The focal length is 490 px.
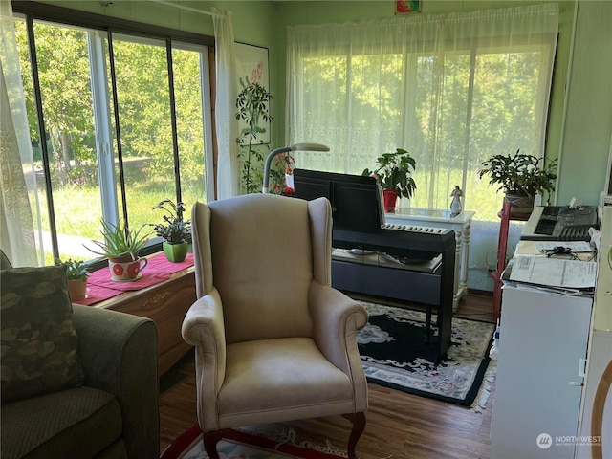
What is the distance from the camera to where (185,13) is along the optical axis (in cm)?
346

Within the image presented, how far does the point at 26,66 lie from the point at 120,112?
2.11 feet

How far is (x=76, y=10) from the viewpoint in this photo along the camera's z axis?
263 cm

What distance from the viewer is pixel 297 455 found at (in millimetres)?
2062

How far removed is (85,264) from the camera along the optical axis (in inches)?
108

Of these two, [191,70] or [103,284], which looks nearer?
[103,284]

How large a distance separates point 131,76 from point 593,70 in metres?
2.86

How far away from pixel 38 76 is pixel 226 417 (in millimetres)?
1965

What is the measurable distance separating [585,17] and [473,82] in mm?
897

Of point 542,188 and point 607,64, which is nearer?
point 607,64

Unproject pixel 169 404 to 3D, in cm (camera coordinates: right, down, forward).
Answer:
(-68, 87, 245)

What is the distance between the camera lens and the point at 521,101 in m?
3.64

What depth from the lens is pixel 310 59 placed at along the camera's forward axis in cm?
435

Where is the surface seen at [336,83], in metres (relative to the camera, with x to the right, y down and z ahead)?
(0.26, -1.26, 4.25)

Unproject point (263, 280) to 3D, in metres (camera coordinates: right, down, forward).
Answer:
(-0.20, 0.24, 2.29)

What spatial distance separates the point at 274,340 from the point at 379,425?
63 cm

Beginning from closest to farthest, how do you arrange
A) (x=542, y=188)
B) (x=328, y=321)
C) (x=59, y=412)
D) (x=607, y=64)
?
1. (x=59, y=412)
2. (x=328, y=321)
3. (x=607, y=64)
4. (x=542, y=188)

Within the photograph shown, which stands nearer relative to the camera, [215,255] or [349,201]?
[215,255]

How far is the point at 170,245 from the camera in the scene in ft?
9.30

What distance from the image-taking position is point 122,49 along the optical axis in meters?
3.03

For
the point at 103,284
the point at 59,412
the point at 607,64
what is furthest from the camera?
the point at 607,64

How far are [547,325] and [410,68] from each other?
274 cm

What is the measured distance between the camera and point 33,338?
1.69m
